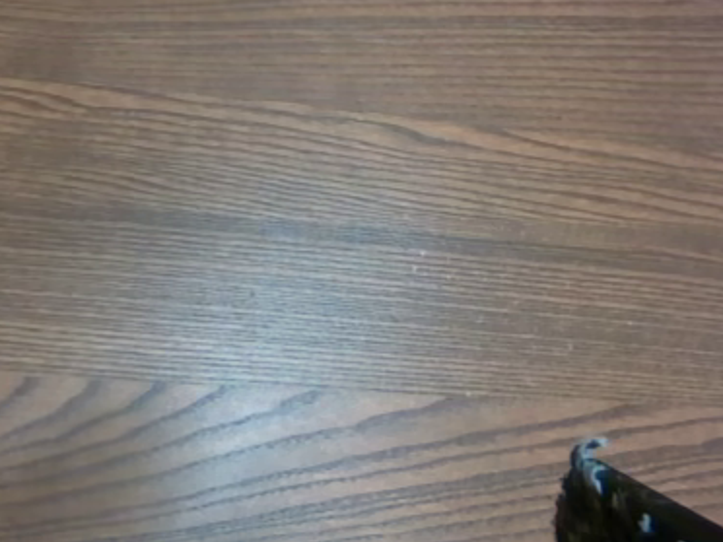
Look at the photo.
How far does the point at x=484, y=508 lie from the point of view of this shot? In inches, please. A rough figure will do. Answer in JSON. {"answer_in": 13}
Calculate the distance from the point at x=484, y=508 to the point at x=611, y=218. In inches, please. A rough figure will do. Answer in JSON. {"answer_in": 8}
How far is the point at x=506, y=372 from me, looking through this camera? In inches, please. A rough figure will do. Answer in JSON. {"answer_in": 14}
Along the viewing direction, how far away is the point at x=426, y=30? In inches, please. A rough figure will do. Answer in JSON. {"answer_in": 16}
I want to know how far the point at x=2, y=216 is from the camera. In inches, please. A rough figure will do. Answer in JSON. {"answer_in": 12}
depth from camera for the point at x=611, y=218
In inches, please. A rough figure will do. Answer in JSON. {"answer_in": 16}
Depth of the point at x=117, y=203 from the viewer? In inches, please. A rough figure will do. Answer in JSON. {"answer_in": 13}
